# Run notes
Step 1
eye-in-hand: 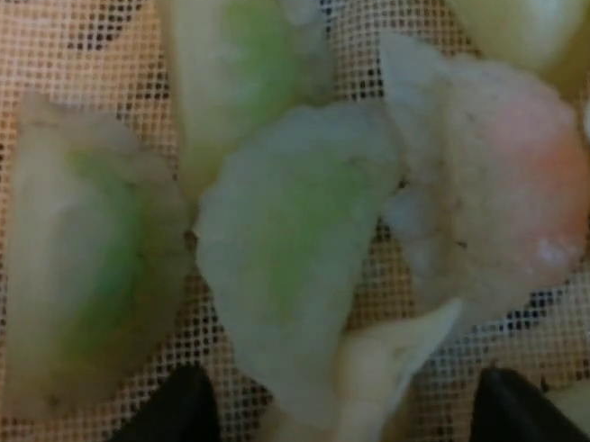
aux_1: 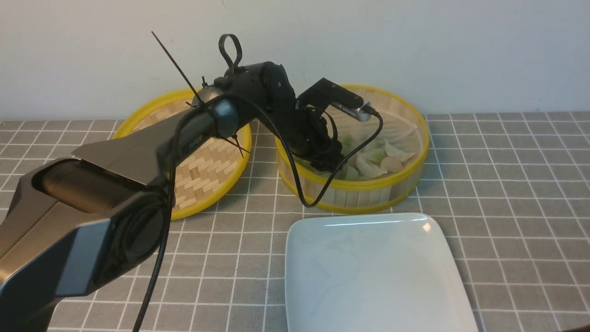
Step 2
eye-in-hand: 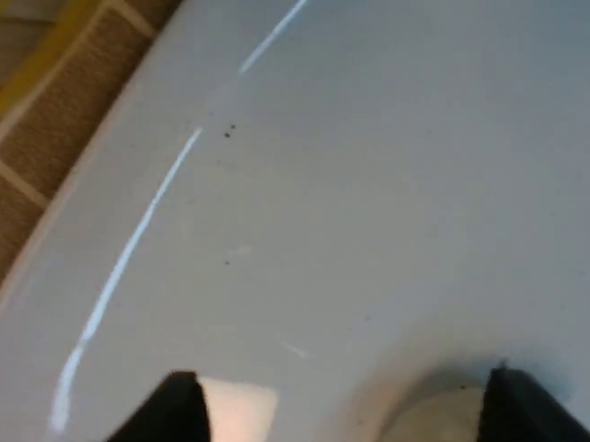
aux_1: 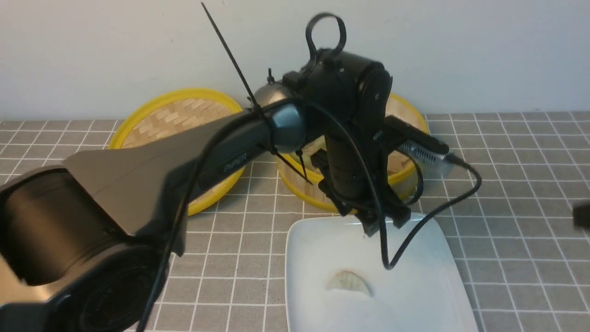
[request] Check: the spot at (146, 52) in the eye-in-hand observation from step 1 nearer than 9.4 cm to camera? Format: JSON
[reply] {"result": false}
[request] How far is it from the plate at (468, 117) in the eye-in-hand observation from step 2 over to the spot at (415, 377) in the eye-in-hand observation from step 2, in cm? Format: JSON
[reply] {"result_cm": 6.3}
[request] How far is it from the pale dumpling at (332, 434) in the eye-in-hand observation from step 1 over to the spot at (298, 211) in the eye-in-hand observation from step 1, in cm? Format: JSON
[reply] {"result_cm": 3.0}
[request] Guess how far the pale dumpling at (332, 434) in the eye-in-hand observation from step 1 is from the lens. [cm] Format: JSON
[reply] {"result_cm": 10.8}
